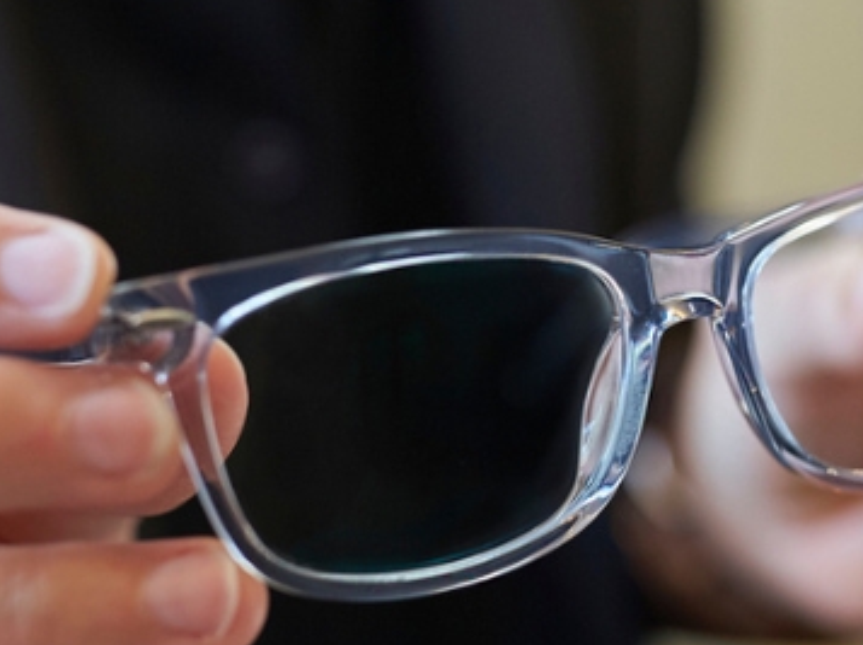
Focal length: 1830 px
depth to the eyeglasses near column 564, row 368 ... 27.2 cm.
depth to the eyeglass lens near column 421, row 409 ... 27.5 cm.
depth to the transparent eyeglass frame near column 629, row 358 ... 25.0 cm.
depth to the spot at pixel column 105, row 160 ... 34.2 cm.
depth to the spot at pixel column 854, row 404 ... 31.5 cm.
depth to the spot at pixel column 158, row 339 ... 20.7 cm.
